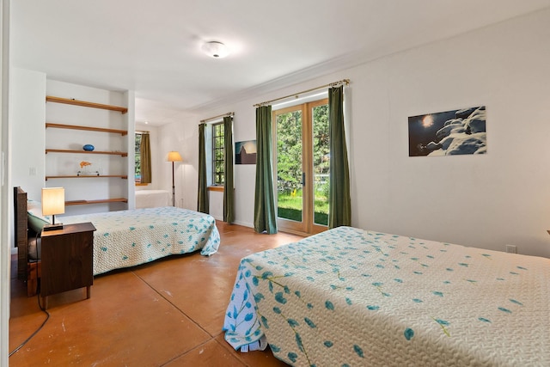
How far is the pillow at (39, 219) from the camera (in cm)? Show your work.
Edges: (28, 200), (44, 226)
Actual span ≈ 31.9 cm
Apparent span = sqrt((44 - 28)^2 + (226 - 200)^2) = 31 px
Focal length ≈ 260 px
Depth = focal length * actual span / apparent span = 260 * 31.9 / 31 = 267.5 cm
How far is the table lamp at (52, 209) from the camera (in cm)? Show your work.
Edges: (52, 187), (54, 230)
Actual span ≈ 38.2 cm
Apparent span = sqrt((54 - 52)^2 + (230 - 187)^2) = 43 px
Depth = focal length * actual span / apparent span = 260 * 38.2 / 43 = 231.0 cm
